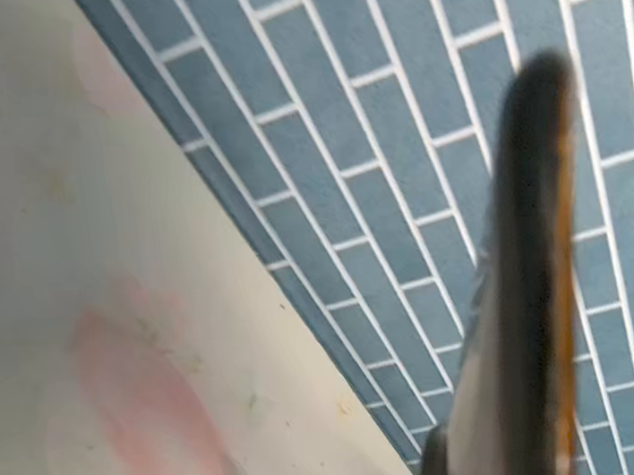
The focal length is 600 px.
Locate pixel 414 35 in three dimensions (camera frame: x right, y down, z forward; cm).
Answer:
(7.3, -13.0, 44.4)

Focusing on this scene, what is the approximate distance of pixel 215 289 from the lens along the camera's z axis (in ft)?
1.58

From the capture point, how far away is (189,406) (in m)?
0.42

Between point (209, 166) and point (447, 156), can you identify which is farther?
point (209, 166)

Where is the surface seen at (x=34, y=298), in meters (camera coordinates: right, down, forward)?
(-0.137, 0.032, 0.348)

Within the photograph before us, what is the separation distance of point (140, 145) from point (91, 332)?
137 millimetres

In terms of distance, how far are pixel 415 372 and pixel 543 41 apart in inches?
14.10

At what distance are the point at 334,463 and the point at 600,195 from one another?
33.1 centimetres

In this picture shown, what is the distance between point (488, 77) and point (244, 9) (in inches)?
6.87

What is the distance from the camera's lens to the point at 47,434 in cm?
32.6

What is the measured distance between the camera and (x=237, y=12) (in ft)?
1.51

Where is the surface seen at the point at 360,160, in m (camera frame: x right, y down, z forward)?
(0.040, -0.055, 0.512)

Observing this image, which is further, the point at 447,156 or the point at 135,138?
the point at 447,156

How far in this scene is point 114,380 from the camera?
374mm

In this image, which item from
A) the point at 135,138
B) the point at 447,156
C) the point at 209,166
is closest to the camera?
the point at 135,138

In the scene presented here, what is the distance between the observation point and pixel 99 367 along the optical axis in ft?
1.21

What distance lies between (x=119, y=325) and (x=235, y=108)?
0.19 metres

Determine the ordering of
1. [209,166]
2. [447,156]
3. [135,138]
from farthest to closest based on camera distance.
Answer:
[209,166] → [447,156] → [135,138]

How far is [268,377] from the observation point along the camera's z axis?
19.99 inches

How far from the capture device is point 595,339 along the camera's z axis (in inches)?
22.75

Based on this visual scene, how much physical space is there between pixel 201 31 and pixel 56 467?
28.7 centimetres

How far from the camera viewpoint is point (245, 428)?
0.46 meters
